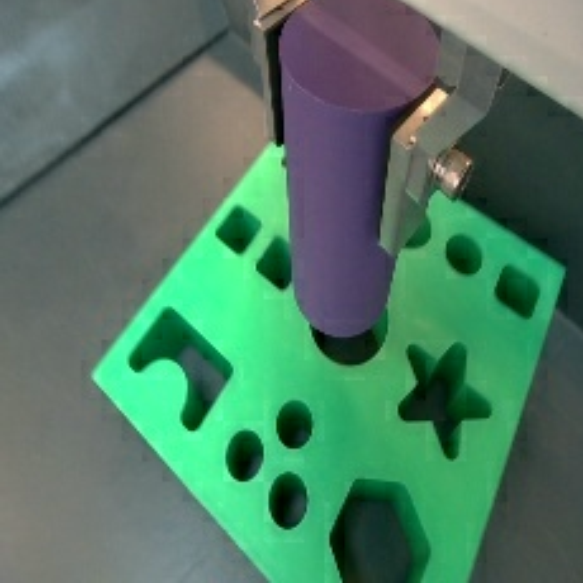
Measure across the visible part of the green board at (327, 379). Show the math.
Actual size ~ 24.2 cm
Opposite edges: (136, 318), (513, 438)
Size in the image = sqrt((513 - 136)**2 + (438 - 318)**2) = 396 px
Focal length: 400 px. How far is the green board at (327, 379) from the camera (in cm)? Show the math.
Depth = focal length * actual size / size in the image = 400 * 24.2 / 396 = 24.4 cm
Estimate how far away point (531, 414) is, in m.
0.283
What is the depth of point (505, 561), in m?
0.245
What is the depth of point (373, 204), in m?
0.139
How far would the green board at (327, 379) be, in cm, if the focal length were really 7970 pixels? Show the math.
Depth = focal length * actual size / size in the image = 7970 * 24.2 / 396 = 487.1 cm
